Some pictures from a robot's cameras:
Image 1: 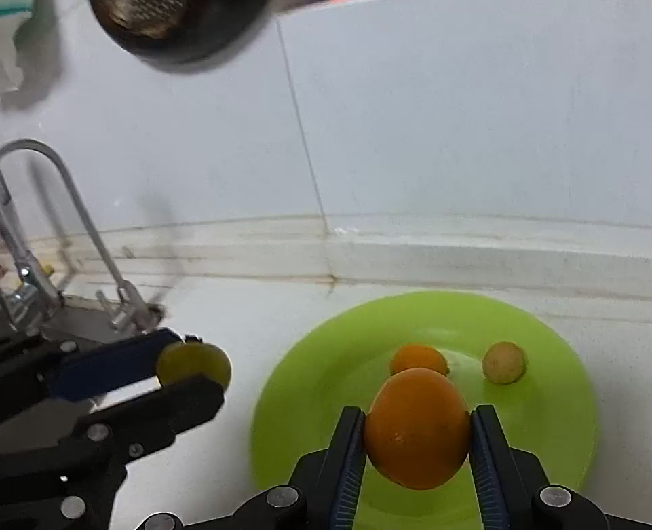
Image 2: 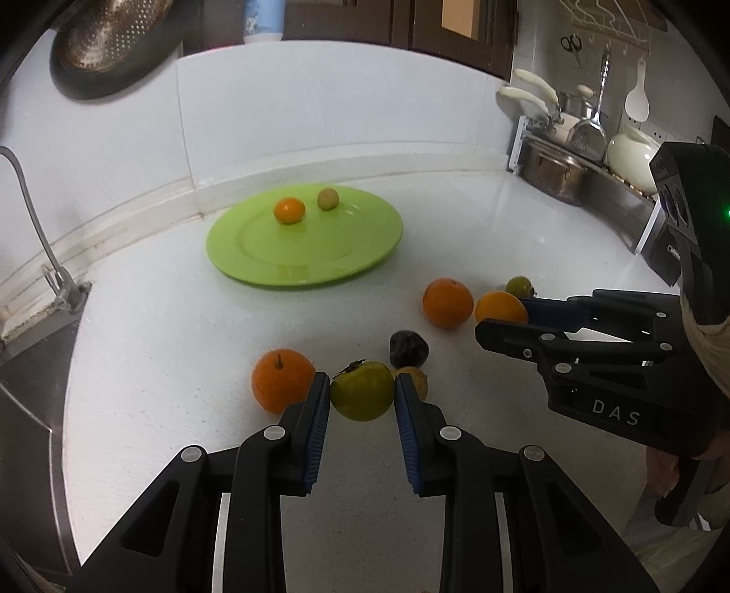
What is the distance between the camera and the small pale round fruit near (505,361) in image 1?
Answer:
~239 mm
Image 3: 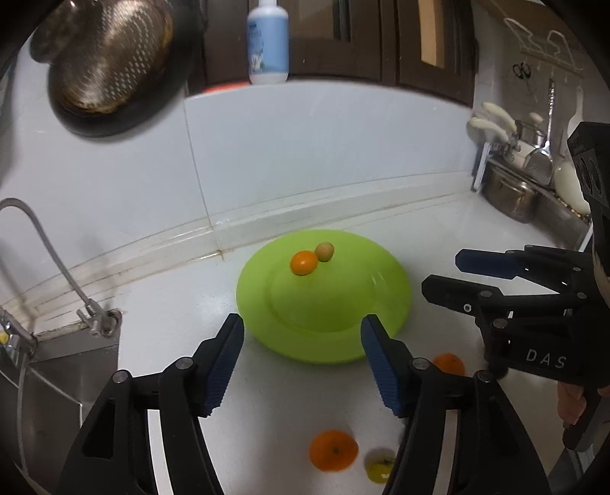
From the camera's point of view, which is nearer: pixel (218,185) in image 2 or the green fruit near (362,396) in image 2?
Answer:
the green fruit near (362,396) in image 2
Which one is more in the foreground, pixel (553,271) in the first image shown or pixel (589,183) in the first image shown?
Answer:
pixel (589,183) in the first image shown
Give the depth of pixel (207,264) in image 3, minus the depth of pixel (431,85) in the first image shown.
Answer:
76 mm
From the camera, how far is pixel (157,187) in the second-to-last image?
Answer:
~294 mm
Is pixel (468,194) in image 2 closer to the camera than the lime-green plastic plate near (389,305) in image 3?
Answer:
no
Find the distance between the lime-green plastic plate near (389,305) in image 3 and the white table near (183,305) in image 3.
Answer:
~268 mm
